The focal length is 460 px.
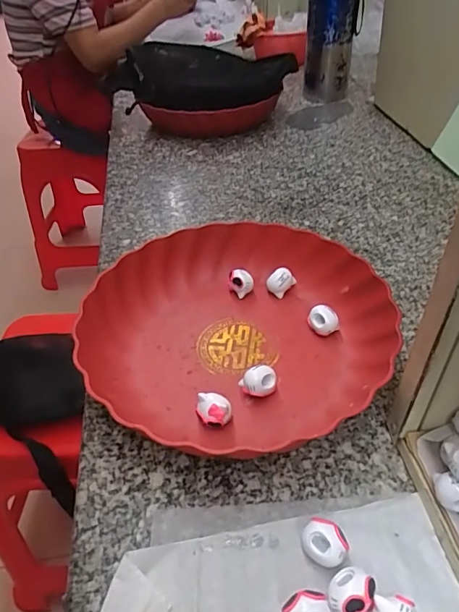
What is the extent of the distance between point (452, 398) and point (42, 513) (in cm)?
101.4

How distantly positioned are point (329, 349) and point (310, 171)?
33.9 cm

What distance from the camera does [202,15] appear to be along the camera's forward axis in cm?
153.0

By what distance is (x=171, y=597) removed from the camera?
24.8 centimetres

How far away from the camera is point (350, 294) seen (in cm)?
40.4

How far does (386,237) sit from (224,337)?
0.768ft

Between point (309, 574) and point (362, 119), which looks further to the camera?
point (362, 119)

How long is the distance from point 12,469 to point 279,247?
48.6 cm

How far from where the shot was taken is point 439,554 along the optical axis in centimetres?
26.2

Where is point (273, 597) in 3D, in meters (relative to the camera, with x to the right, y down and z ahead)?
(0.024, 0.158, 0.248)

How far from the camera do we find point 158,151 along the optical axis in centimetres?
72.1

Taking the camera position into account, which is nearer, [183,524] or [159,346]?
[183,524]

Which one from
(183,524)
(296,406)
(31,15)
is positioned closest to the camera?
(183,524)

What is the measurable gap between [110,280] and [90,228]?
1830 mm

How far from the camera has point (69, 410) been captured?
2.066 feet

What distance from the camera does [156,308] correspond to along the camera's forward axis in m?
0.426

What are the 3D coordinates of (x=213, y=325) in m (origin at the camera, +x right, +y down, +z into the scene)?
(-0.014, 0.018, 0.406)

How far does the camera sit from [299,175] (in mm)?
631

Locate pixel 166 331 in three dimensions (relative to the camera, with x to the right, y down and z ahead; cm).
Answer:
(-5.8, 2.3, 41.6)

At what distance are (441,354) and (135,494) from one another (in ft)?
0.681

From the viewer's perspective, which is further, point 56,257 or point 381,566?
point 56,257

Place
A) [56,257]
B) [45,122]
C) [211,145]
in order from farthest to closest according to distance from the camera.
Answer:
1. [56,257]
2. [45,122]
3. [211,145]

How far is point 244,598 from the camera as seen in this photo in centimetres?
24.9
